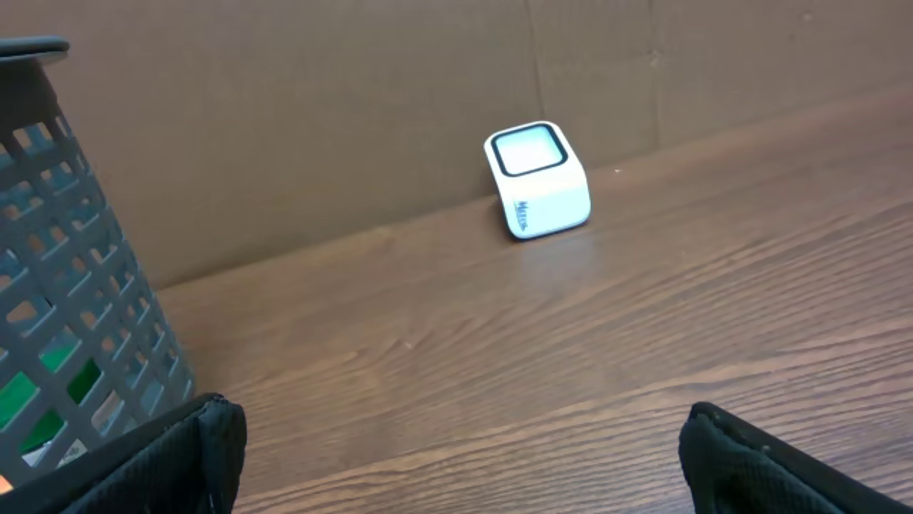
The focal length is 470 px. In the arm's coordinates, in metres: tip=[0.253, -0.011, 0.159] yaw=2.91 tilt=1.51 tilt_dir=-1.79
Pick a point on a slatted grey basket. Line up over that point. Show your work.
Slatted grey basket: at (96, 373)
Going straight down, the gripper lands: below the image
Error right in the image ≈ -0.220 m
Error up in the image ≈ 0.123 m
Image right, in the arm's axes = (cos(yaw), sin(yaw)) = (cos(2.91), sin(2.91)) = (-0.973, 0.230)
Image up, in the arm's axes = (-sin(yaw), cos(yaw)) = (-0.230, -0.973)
Move = error right × image right + error up × image up = -0.220 × (-0.973, 0.230) + 0.123 × (-0.230, -0.973) = (0.186, -0.170) m
Goal = tip + move = (0.253, -0.011) + (0.186, -0.170) = (0.439, -0.181) m
Distance to move = √(0.186² + (-0.170)²) = 0.252 m
Lined up already (within 0.02 m)? 0.252 ≥ 0.02, so no
